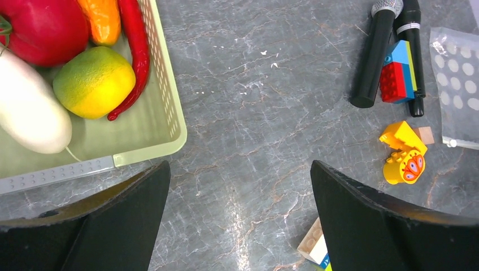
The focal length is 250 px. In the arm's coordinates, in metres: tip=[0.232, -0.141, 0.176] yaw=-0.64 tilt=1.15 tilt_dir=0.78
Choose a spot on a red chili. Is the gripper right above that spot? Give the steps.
Red chili: at (138, 28)
Going straight down, the gripper lands at: (198, 182)
Offset right in the picture ~ -0.082 m
Offset up in the picture ~ 0.174 m
Picture right, in the arm's axes = (cos(yaw), sin(yaw)) = (cos(-0.64), sin(-0.64)) = (0.802, -0.597)
Picture up, in the arm's axes = (-sin(yaw), cos(yaw)) = (0.597, 0.802)
Move = offset right * picture right + offset up * picture up = -0.082 * (0.802, -0.597) + 0.174 * (0.597, 0.802) = (0.038, 0.189) m
New position = tip + move = (0.232, -0.141) + (0.038, 0.189) = (0.270, 0.048) m
Distance to move = sqrt(0.038**2 + 0.189**2) = 0.193 m
Lined up (within 0.02 m)? 0.193 >= 0.02, so no
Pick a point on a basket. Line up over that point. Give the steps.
Basket: at (143, 136)
Going straight down, the gripper lands at: (198, 182)
Offset right in the picture ~ -0.068 m
Offset up in the picture ~ 0.051 m
Picture right, in the arm's axes = (cos(yaw), sin(yaw)) = (cos(-0.64), sin(-0.64)) = (0.802, -0.597)
Picture up, in the arm's axes = (-sin(yaw), cos(yaw)) = (0.597, 0.802)
Move = offset right * picture right + offset up * picture up = -0.068 * (0.802, -0.597) + 0.051 * (0.597, 0.802) = (-0.024, 0.081) m
New position = tip + move = (0.232, -0.141) + (-0.024, 0.081) = (0.208, -0.060) m
Distance to move = sqrt((-0.024)**2 + 0.081**2) = 0.084 m
Already lined up (within 0.02 m)? 0.084 >= 0.02, so no
